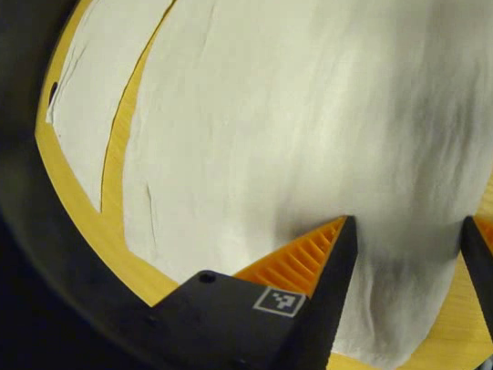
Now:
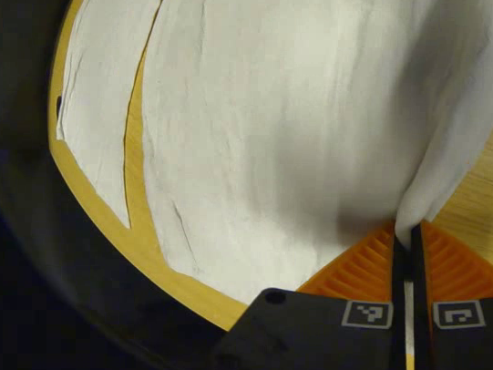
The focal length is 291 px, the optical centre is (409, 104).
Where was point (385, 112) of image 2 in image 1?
[354, 110]
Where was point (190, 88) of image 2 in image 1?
[187, 77]
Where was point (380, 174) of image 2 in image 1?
[342, 167]
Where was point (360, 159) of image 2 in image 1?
[326, 151]
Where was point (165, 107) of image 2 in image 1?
[159, 92]
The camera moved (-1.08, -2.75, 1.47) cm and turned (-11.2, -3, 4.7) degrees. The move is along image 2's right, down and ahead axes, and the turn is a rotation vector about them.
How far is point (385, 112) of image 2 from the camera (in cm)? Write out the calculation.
Same point in image 1: (354, 110)
Lens distortion: small
With the camera's turn undone = (354, 110) rotated by (11.2, 3, -4.7) degrees = (367, 57)
Parallax in y = 57 − 112 = -55 px
Pixels from centre = 57 − 104 = -47 px
Depth = (focal length × move down − pixels from centre × move ahead) ÷ parallax = (291 × (-2.75) − (-47) × 1.47) ÷ (-55) = (-800.25 − (-69.09)) ÷ (-55) = -731.16 ÷ (-55) = 13.3 cm
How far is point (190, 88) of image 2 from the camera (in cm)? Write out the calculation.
Same point in image 1: (187, 77)
Lens distortion: too large to triangulate
Depth ≈ 13.8 cm
